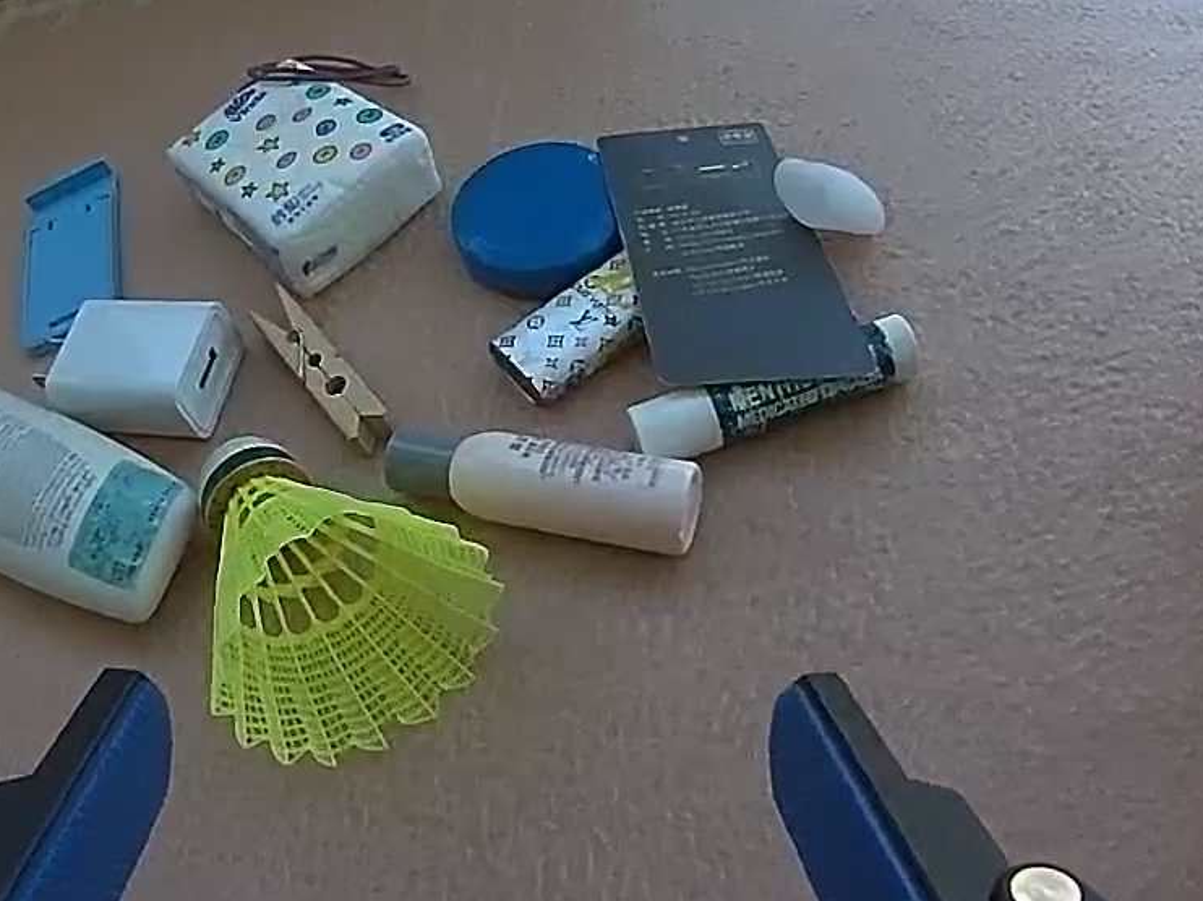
| the yellow shuttlecock breadth | 60 millimetres |
| sensor-to-yellow shuttlecock distance | 210 millimetres |
